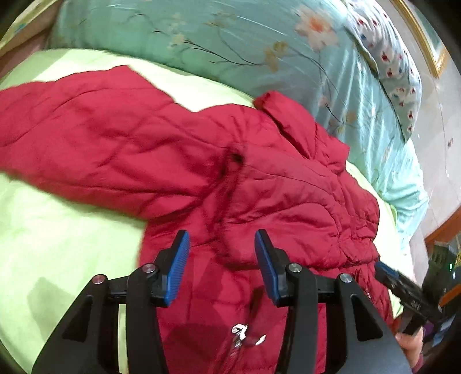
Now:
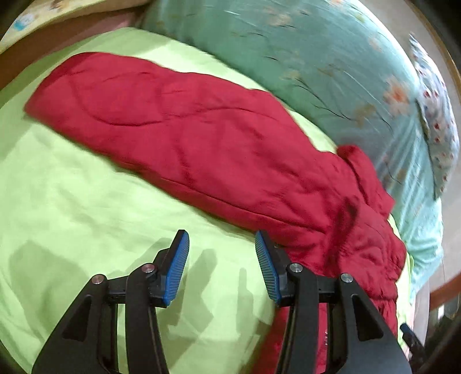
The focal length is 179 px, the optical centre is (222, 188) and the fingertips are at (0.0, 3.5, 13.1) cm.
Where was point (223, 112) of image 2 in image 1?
[68, 103]
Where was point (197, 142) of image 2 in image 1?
[47, 138]
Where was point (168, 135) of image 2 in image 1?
[31, 140]
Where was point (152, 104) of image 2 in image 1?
[25, 119]
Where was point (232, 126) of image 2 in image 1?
[72, 112]
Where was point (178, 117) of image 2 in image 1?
[40, 122]
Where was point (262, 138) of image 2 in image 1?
[92, 112]
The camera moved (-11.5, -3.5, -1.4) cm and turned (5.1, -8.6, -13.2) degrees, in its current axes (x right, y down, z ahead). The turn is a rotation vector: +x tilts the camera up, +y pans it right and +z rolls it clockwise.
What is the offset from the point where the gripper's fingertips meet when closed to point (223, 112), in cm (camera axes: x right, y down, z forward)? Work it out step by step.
Same point in image 1: (68, 103)
Lens distortion: too large to triangulate
Estimated depth ~ 15.4 cm
Right of the camera ~ 0.1 cm
Down from the camera ~ -7.0 cm
From the fingertips = (right, down, depth) - fingertips = (0.1, -7.0, 15.4) - (0.0, 3.5, 13.1) = (0.1, -10.5, 2.3) cm
If I closed now, would that point be between the fingertips? no
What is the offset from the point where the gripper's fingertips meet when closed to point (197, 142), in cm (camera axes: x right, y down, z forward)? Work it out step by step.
Same point in image 1: (47, 138)
Lens distortion: too large to triangulate
Estimated depth ~ 14.3 cm
Right of the camera ~ -2.1 cm
Down from the camera ~ -3.8 cm
From the fingertips = (right, down, depth) - fingertips = (-2.1, -3.8, 14.3) - (0.0, 3.5, 13.1) = (-2.1, -7.3, 1.2) cm
If I closed now, would that point be between the fingertips? no
